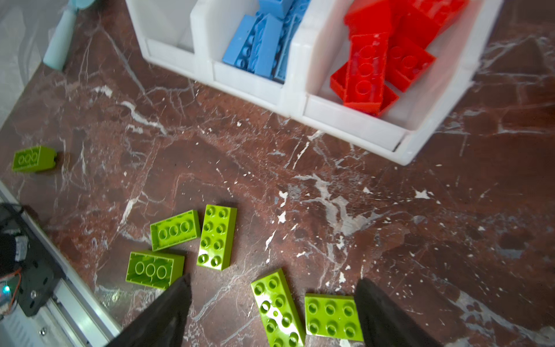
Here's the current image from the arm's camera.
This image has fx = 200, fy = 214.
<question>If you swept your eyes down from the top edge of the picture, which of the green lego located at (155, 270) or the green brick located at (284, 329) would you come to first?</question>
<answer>the green lego</answer>
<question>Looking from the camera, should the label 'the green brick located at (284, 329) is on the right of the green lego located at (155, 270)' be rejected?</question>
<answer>no</answer>
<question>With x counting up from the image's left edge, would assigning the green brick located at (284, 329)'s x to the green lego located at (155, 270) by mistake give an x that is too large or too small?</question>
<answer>too large</answer>
